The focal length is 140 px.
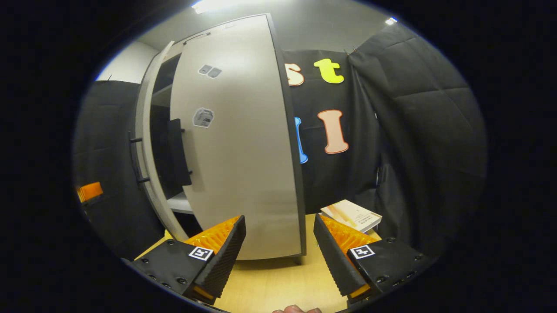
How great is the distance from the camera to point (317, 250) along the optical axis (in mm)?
472

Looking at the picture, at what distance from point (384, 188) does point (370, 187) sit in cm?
10.6

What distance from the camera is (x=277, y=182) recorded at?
260mm

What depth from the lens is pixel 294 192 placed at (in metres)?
0.267

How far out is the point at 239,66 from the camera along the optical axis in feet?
0.680

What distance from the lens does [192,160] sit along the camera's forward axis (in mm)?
235

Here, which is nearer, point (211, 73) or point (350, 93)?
point (211, 73)

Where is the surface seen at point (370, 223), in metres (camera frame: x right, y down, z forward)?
(0.380, 0.300, 0.421)

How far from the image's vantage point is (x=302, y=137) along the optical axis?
0.747 metres

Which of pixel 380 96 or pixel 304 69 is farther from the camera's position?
pixel 304 69

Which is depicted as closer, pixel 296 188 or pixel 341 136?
pixel 296 188

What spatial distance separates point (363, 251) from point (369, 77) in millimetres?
1004

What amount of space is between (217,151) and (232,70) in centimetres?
18.7

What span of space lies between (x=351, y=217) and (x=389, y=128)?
591mm

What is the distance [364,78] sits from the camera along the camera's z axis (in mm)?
641

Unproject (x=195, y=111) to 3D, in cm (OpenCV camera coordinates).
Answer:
(-16.0, -10.4, 21.7)

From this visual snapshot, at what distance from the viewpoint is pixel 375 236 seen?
0.437 m

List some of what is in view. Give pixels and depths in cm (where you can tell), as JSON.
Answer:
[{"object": "book", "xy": [351, 215], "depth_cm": 51.5}, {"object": "shelf", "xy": [180, 202], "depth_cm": 39.3}, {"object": "black cloth wall", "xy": [413, 130]}]
